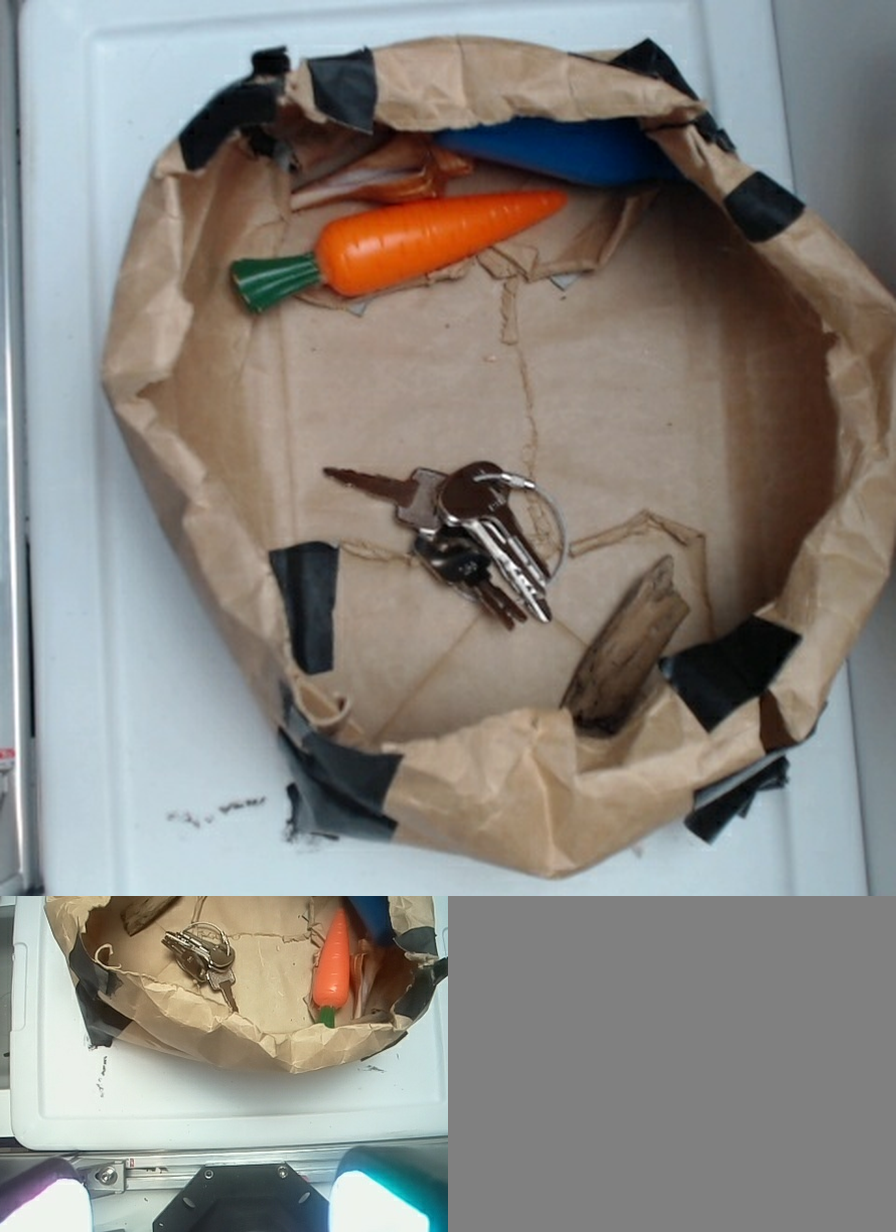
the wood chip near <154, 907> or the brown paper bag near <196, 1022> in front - the brown paper bag
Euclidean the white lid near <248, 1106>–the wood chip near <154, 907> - 19.9 centimeters
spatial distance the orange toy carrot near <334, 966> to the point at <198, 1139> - 18.6 centimeters
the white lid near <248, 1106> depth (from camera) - 29.0 centimeters
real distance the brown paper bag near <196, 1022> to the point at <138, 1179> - 16.5 centimeters
